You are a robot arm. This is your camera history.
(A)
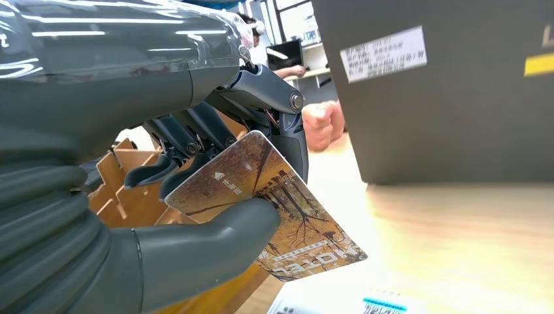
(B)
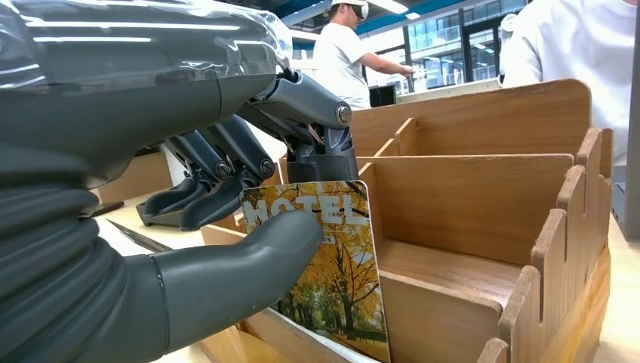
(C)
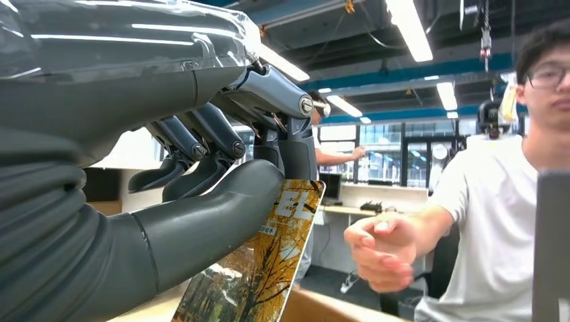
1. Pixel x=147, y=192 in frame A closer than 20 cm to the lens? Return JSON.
{"estimate": false}
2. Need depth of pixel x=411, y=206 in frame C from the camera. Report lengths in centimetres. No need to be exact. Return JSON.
{"estimate_cm": 268}
